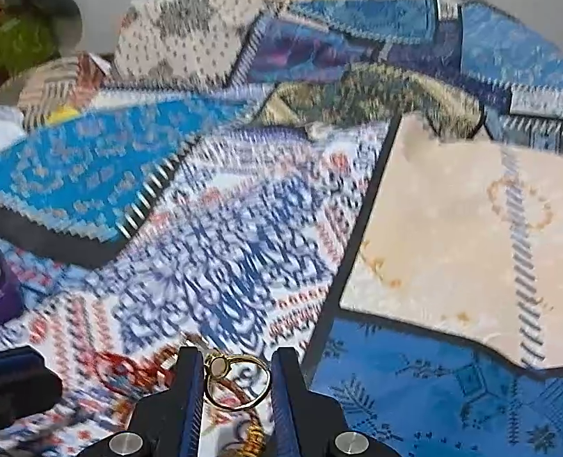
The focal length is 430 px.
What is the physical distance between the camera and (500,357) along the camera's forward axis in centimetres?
17.1

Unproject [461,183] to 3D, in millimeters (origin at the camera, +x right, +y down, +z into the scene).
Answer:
(128, -33, 286)

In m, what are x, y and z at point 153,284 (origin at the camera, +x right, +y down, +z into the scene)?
(-0.062, 0.027, 0.202)

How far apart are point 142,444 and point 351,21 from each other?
2.471 ft

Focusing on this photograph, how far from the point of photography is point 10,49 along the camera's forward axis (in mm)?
1317

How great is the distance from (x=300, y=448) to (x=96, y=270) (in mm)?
232

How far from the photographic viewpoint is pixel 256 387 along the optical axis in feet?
0.532

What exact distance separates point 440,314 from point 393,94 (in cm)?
33.0

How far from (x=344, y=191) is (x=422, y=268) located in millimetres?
65

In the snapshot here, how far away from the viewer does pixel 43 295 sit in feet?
0.836

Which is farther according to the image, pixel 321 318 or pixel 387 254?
pixel 387 254

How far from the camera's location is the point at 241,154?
1.125ft

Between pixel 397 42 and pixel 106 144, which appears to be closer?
pixel 106 144

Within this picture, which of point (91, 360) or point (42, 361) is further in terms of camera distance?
point (91, 360)

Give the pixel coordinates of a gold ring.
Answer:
[220, 369]

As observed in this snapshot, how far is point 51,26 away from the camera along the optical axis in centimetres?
151.7

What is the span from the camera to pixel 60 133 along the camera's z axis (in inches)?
15.23

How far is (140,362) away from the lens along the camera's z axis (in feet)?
0.569
